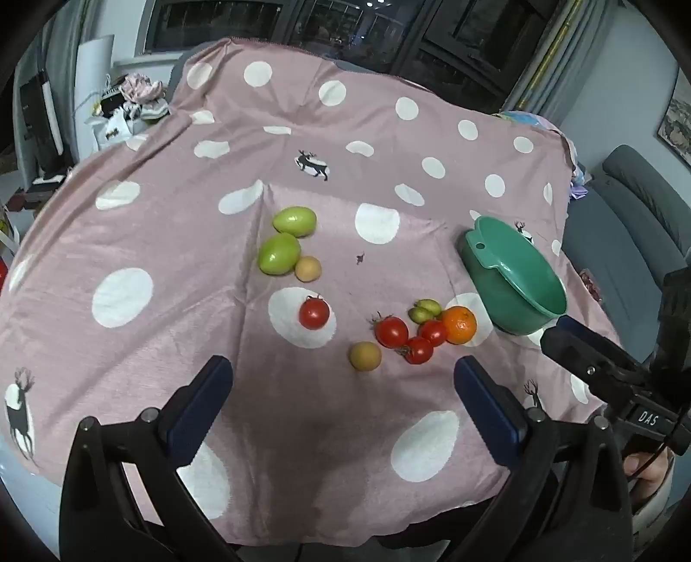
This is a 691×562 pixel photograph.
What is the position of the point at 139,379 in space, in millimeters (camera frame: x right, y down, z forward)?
(-152, 72, 140)

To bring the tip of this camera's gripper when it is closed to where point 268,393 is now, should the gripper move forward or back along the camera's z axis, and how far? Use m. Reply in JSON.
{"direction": "forward", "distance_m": 0.045}

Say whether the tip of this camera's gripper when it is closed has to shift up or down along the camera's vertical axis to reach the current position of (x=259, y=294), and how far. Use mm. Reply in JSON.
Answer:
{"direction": "up", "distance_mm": 23}

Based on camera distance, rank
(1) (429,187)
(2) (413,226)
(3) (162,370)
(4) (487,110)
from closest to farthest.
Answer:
(3) (162,370) < (2) (413,226) < (1) (429,187) < (4) (487,110)

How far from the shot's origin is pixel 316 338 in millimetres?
233

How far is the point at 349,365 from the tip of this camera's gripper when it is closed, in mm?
103

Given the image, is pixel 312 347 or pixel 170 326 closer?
pixel 170 326

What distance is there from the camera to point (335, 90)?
518 mm

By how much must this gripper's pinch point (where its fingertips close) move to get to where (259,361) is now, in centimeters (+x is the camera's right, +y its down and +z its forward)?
(-6.6, 2.5, 5.7)

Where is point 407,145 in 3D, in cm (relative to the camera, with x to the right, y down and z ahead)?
(16.0, -35.3, 60.8)

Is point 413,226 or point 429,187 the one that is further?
point 429,187

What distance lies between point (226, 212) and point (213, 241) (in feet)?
0.195

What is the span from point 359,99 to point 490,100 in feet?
4.094

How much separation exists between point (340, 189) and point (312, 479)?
40.1 cm

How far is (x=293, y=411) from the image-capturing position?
176mm

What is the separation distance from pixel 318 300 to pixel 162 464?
0.654 feet

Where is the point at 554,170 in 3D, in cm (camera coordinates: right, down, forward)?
(65.3, -34.7, 58.1)

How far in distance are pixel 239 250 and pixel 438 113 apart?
67.9cm

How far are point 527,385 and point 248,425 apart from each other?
1.079 feet

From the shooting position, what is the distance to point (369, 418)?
0.194m

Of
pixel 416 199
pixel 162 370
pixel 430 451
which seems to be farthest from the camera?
pixel 416 199

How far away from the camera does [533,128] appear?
1.931 feet

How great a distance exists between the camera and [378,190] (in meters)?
0.469

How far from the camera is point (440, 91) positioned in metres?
1.270

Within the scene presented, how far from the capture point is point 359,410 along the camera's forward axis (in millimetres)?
197

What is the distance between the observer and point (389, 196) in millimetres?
463

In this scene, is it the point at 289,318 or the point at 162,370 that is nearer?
the point at 162,370
